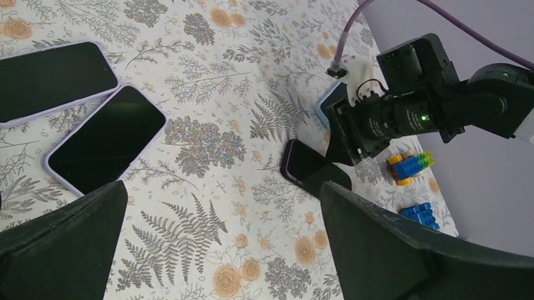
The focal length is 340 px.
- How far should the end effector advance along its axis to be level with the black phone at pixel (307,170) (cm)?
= 24.7
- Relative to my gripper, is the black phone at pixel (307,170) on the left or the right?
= right
